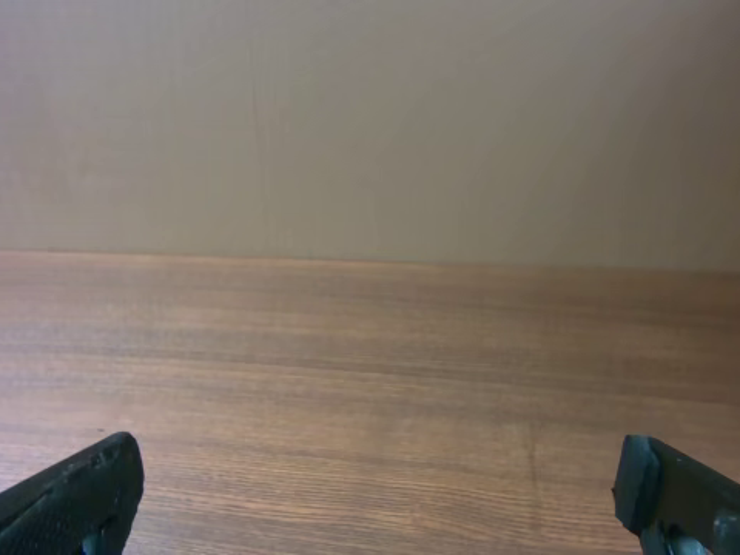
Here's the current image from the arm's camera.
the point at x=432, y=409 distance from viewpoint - 0.382 meters
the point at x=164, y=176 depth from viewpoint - 0.632 meters
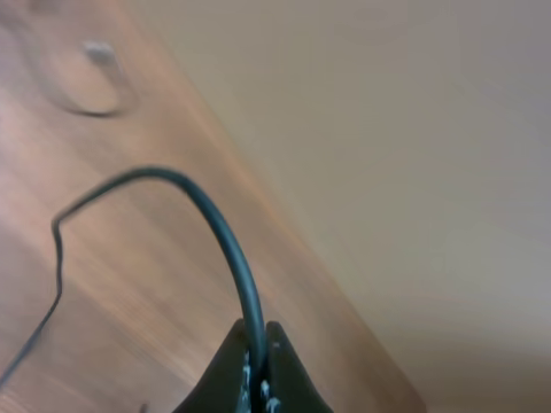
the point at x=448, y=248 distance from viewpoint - 0.697 meters
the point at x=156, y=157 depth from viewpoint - 0.558 meters
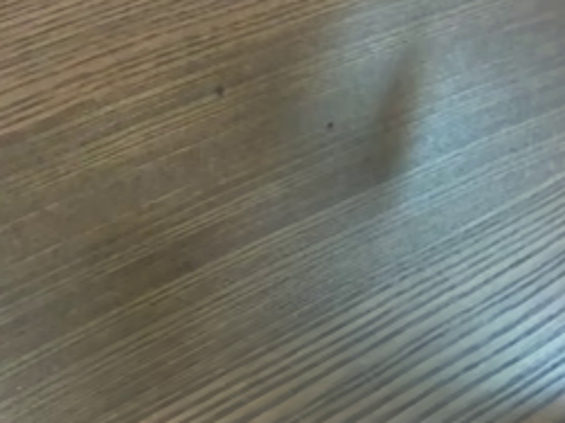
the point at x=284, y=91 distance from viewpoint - 0.329 meters
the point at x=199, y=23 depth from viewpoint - 0.314 meters
